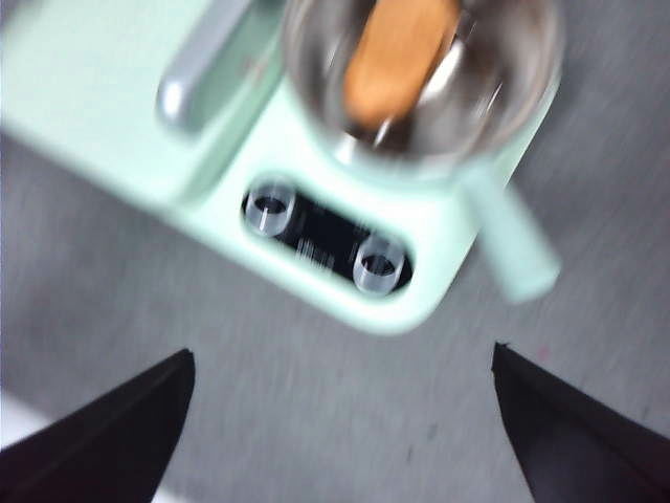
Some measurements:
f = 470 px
Q: Operator question: how far should I jog the arm left/right and up/down to center on the orange-brown potato @ x=398, y=53? Tell me briefly.
A: Jog 0.031 m to the right and 0.079 m up.
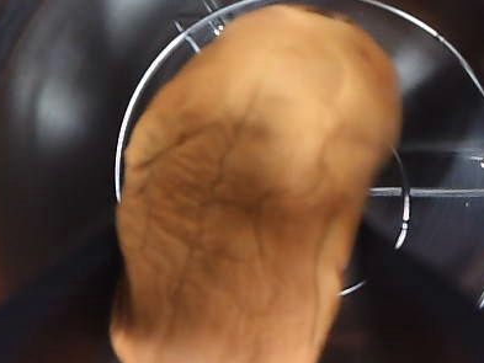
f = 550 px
Q: Operator question: how far should I jog the arm left/right and up/down to center on the orange-brown potato? Tell me briefly.
A: Jog 0.002 m to the right and 0.020 m up.
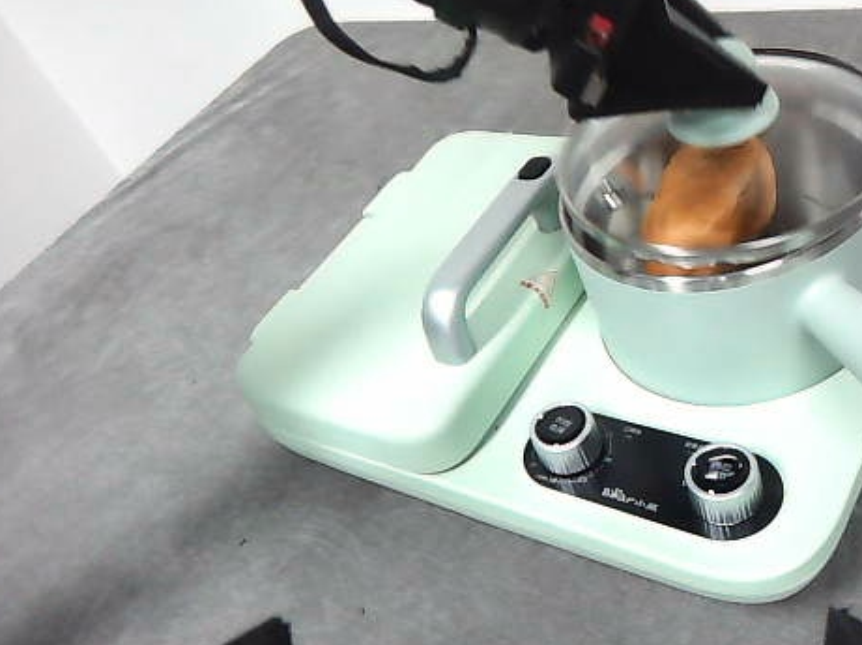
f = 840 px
Q: Operator question: how far should I jog the arm left/right and up/down to center on the potato @ x=707, y=197? Tell me briefly.
A: Jog 0.072 m to the right and 0.035 m up.
